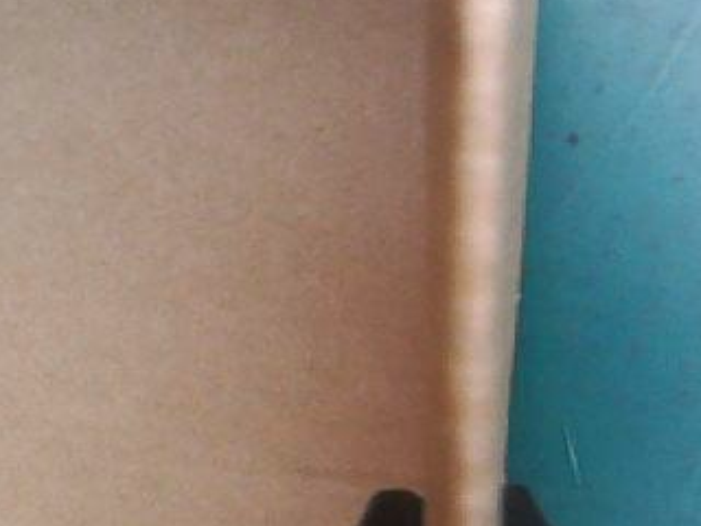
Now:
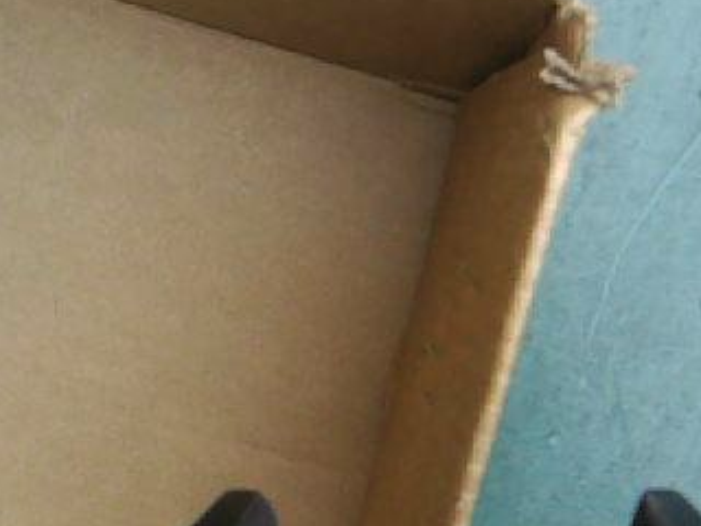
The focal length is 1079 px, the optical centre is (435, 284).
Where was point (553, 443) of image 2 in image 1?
out of view
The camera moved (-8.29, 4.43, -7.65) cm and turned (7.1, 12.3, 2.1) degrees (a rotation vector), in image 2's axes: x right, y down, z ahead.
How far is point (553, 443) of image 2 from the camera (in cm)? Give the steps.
In image 1: out of view, so can't triangulate
Depth by eye ≈ 26.2 cm
